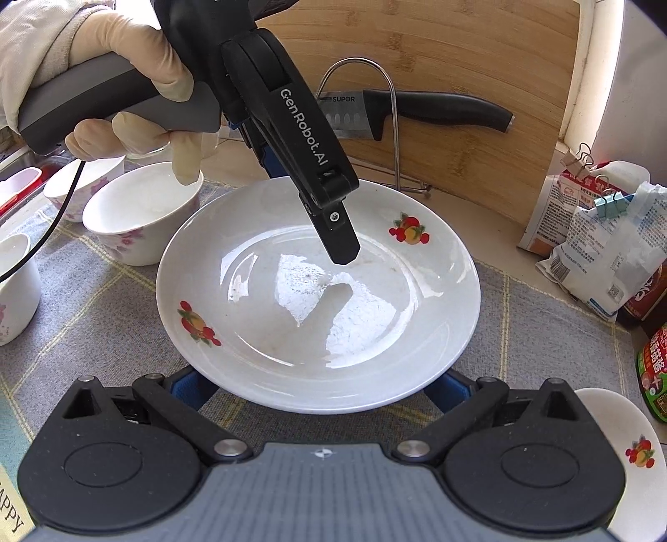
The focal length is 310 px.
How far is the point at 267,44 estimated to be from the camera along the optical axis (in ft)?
0.30

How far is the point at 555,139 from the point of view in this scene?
0.18m

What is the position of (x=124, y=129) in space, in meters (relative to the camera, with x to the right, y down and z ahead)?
(-0.100, -0.079, 0.116)

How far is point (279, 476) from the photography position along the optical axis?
0.05m

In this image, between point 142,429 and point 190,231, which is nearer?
point 142,429

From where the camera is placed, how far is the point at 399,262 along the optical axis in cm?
19.2

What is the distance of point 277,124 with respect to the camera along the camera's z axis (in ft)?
0.33

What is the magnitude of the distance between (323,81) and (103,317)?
0.27 meters

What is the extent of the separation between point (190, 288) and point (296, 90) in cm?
10.5

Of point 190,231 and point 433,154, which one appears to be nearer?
point 190,231

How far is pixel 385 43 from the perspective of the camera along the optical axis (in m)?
0.22

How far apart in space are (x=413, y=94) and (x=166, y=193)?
0.775 feet

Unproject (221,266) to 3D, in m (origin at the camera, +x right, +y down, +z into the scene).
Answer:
(-0.058, -0.012, 0.171)

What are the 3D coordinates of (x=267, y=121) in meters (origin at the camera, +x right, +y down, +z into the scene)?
(-0.022, -0.064, 0.108)

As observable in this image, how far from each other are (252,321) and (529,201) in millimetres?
237

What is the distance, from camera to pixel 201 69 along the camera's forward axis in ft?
0.38

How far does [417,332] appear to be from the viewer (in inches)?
5.93

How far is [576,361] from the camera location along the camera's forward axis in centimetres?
18.6

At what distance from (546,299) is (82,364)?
1.260 ft

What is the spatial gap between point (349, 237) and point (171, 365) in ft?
0.43

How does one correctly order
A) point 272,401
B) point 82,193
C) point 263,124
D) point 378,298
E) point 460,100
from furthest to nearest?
point 82,193 > point 460,100 > point 378,298 > point 263,124 > point 272,401

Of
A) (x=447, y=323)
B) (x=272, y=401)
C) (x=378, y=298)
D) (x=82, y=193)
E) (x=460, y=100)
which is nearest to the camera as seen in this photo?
(x=272, y=401)
